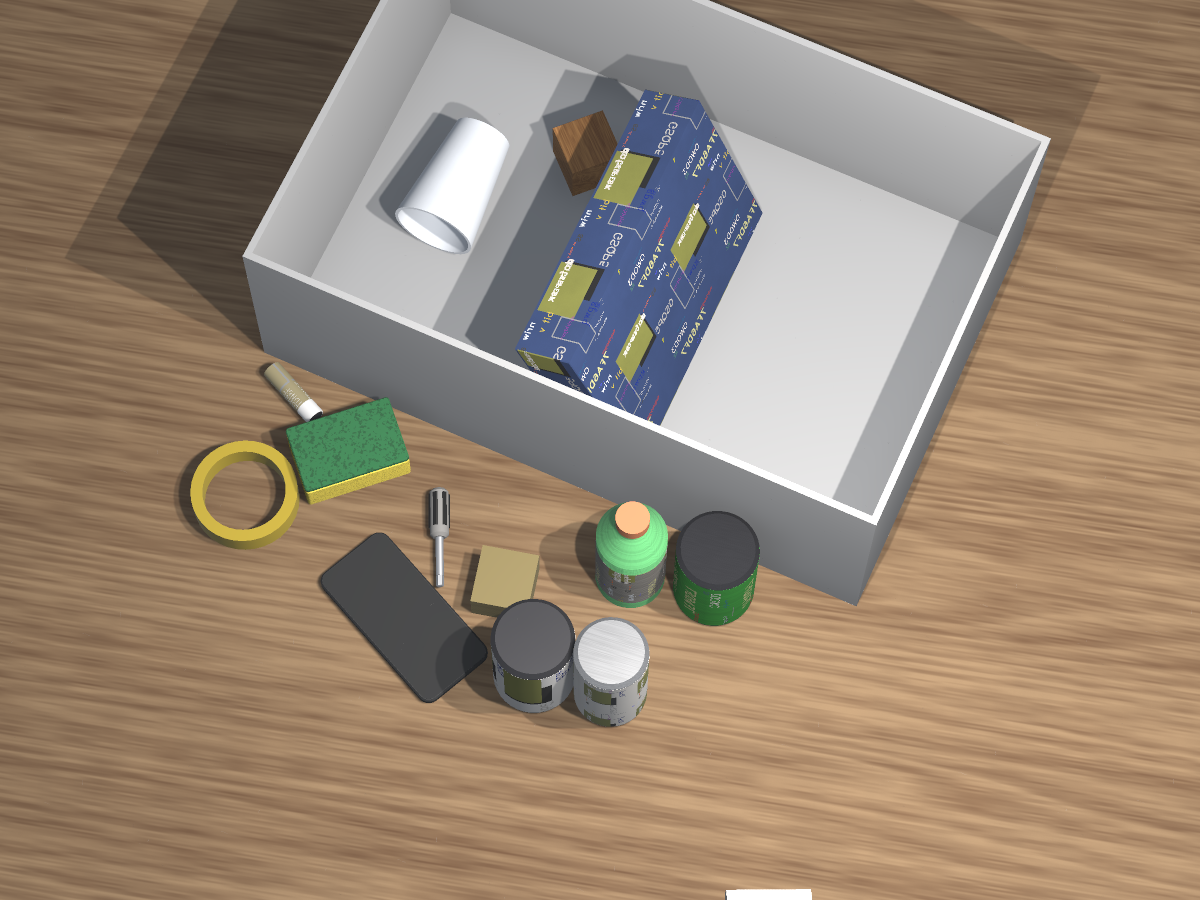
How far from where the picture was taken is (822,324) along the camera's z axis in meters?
3.164

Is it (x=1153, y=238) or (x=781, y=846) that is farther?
(x=1153, y=238)

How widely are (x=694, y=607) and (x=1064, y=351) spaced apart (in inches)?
17.38

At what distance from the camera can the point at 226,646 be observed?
3052 millimetres

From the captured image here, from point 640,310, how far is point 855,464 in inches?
10.21

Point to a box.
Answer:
(645,262)

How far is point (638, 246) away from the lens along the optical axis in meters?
2.993

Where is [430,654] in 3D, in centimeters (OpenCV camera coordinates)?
(-15.3, 18.4, 304.1)

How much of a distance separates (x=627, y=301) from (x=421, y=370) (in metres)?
0.194

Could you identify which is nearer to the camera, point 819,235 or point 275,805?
point 275,805

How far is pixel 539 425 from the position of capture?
300.5cm

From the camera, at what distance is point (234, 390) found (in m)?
3.140

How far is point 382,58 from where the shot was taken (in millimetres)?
3102

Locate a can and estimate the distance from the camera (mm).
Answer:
[715,568], 2964 mm

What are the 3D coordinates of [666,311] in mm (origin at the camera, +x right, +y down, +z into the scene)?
(60, -126, 3064)

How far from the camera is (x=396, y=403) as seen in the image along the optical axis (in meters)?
3.120

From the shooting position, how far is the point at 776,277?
3181 mm

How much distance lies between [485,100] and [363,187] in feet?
0.484
